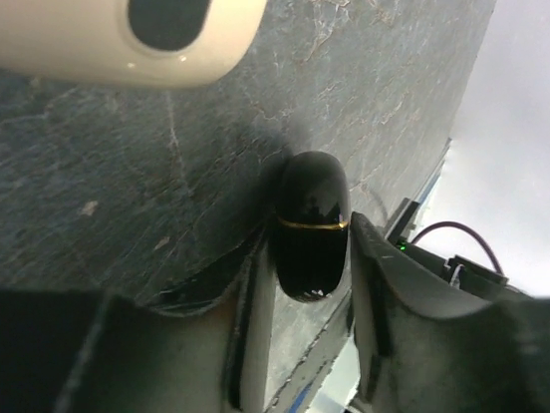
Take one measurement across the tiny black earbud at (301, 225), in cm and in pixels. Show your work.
Real span ~ 2.1 cm
Edge pixels: (275, 222), (347, 231)
Apparent span = sqrt((347 - 275)**2 + (231 - 222)**2) = 73 px
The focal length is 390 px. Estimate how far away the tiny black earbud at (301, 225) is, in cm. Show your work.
Depth = focal length * real span / apparent span = 390 * 2.1 / 73 = 11.2 cm
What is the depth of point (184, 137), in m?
0.092
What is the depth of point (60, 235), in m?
0.072
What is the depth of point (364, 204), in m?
0.280
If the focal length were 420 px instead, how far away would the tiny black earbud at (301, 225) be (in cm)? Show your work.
Depth = focal length * real span / apparent span = 420 * 2.1 / 73 = 12.1 cm
